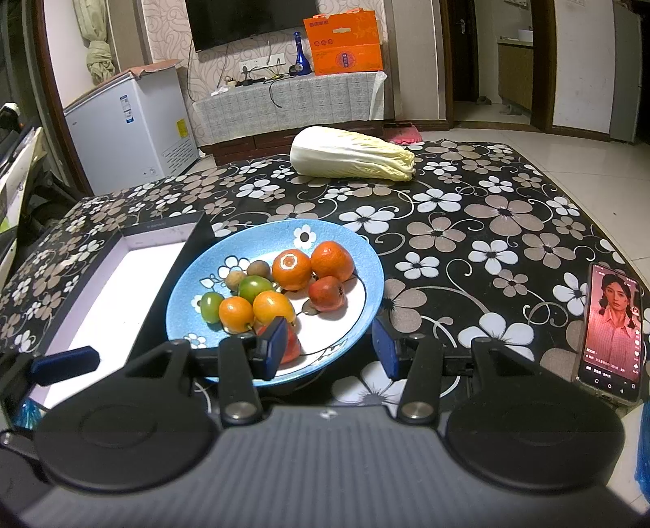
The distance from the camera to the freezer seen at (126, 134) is 1587 mm.
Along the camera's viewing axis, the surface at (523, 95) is 2284 mm out.
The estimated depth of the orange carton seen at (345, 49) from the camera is 1461 mm.
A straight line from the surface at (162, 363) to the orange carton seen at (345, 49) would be 1833 mm long.
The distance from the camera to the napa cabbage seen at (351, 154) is 451 mm.
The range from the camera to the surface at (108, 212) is 577 mm.
